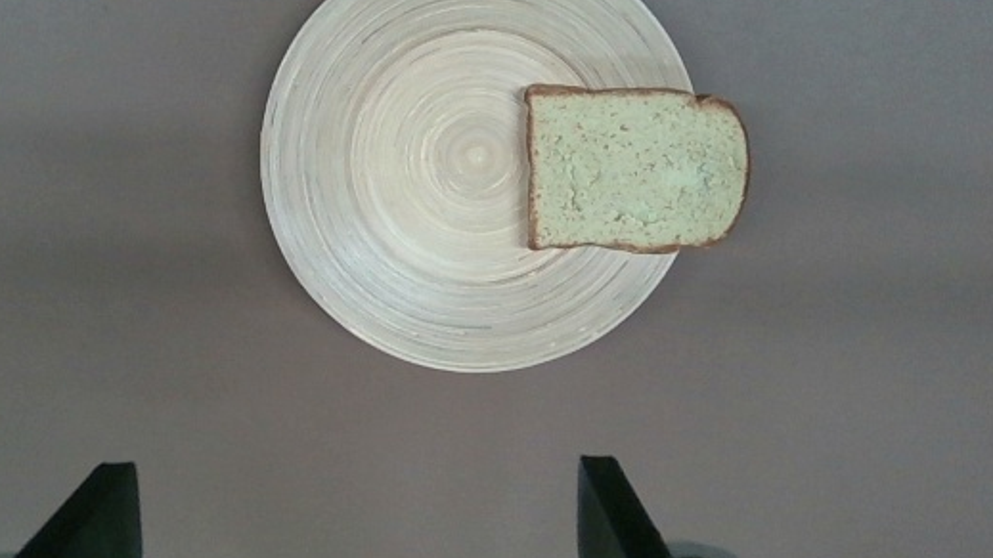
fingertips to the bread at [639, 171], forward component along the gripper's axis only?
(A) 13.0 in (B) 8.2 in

(A) 13.0 in

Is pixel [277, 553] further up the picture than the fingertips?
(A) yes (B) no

(B) no

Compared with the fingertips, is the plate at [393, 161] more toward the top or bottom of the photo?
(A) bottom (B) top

(B) top

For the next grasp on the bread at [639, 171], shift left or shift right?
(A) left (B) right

(B) right

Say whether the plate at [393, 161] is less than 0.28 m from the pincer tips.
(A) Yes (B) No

(B) No

